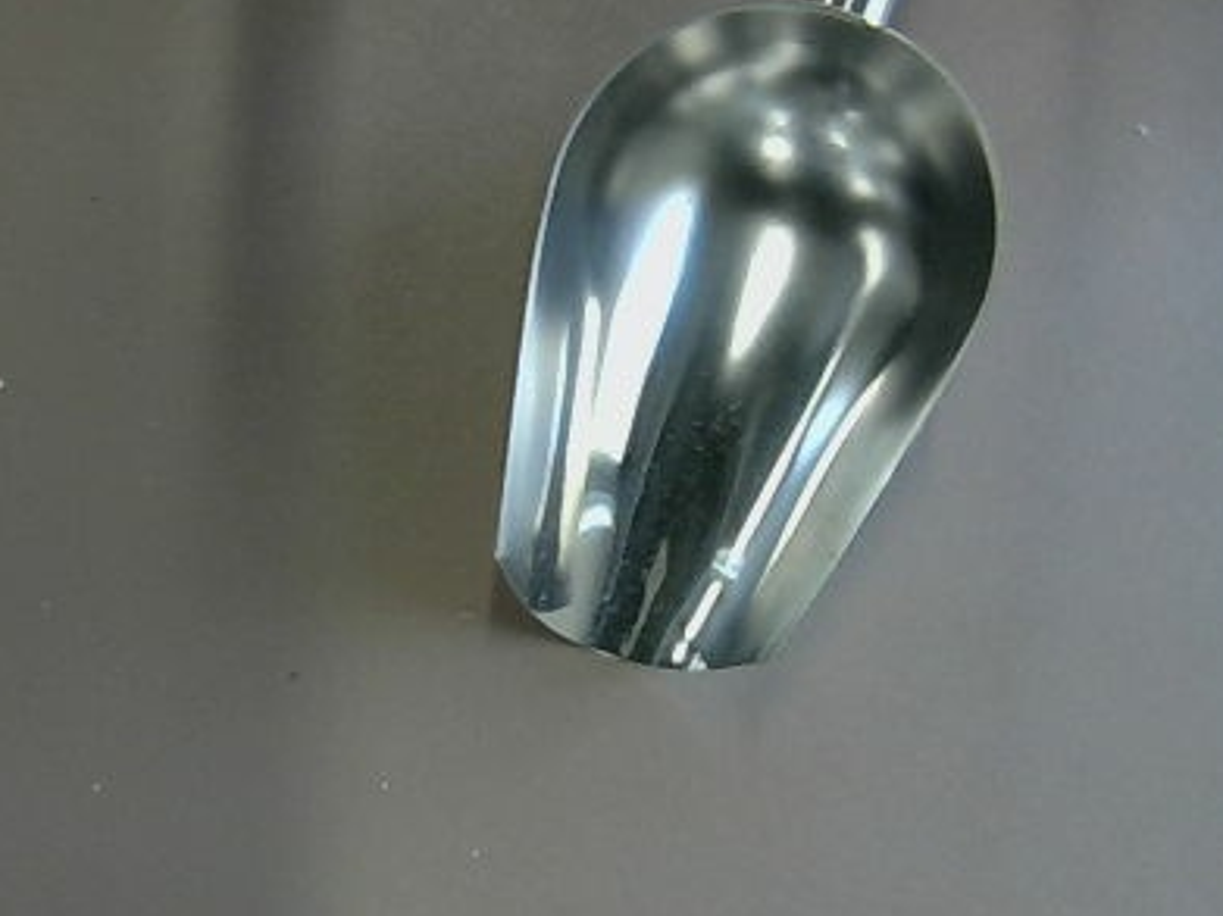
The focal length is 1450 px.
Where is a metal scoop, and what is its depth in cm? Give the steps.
Pixel: (771, 214)
Edge pixels: (556, 182), (984, 289)
Span in the image = √((984 − 556)² + (289 − 182)²) = 441 px
Physical span ≈ 9.4 cm
Depth = focal length × physical span ÷ span in the image = 1450 × 9.4 ÷ 441 = 30.9 cm
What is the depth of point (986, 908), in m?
0.343
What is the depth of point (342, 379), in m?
0.342
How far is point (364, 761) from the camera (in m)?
0.339
